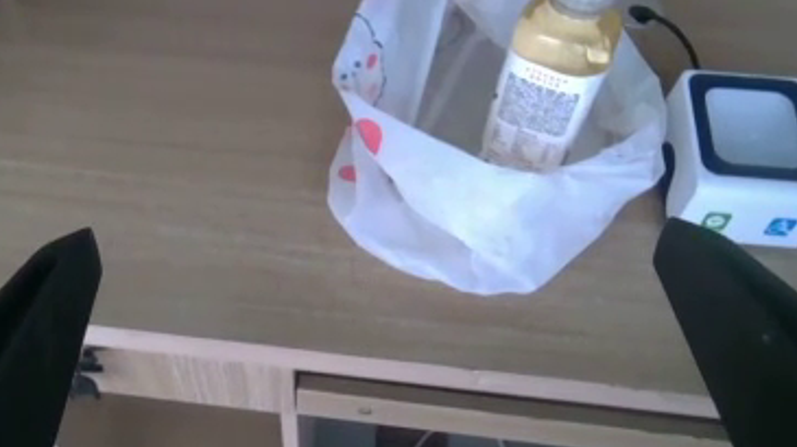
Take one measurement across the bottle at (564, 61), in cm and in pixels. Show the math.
Physical span ≈ 5.7 cm
Opposite edges: (512, 41), (604, 77)
Span in the image = sqrt((604 - 512)^2 + (77 - 41)^2) = 99 px
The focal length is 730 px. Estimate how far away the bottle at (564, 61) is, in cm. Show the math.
Depth = focal length * physical span / span in the image = 730 * 5.7 / 99 = 42.0 cm
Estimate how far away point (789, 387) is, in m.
0.092
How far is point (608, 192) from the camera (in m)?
0.450
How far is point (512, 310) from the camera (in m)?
0.477
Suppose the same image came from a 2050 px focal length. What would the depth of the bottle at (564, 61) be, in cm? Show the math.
Depth = focal length * physical span / span in the image = 2050 * 5.7 / 99 = 118.0 cm
